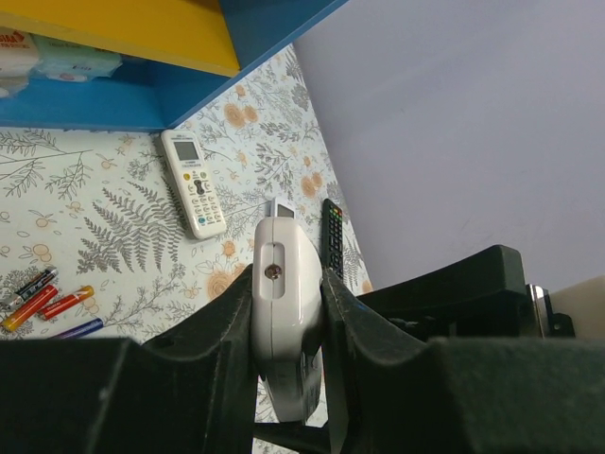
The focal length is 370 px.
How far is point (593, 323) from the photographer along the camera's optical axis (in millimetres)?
131

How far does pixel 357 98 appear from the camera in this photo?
2.452 feet

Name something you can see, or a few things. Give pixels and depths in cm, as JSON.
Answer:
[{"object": "remote control", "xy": [282, 274], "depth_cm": 10.8}]

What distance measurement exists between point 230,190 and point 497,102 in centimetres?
46.5

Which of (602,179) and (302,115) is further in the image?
(302,115)

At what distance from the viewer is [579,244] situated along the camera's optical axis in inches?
22.92

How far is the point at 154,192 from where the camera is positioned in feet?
1.354

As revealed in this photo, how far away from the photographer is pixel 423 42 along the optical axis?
65.8 cm

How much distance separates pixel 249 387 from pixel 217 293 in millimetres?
344

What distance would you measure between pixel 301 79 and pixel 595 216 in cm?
56.2

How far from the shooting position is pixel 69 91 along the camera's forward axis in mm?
353

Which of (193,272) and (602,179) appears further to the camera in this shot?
(602,179)

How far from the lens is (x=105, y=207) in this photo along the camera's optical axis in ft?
1.195

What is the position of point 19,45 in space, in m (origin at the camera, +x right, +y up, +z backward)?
(-0.207, 0.138, -0.275)

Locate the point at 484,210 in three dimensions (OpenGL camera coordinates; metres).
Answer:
(0.334, 0.035, -0.651)

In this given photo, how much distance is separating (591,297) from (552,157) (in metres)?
0.555

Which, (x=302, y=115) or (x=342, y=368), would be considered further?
(x=302, y=115)

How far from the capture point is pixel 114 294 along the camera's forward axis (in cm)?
34.9
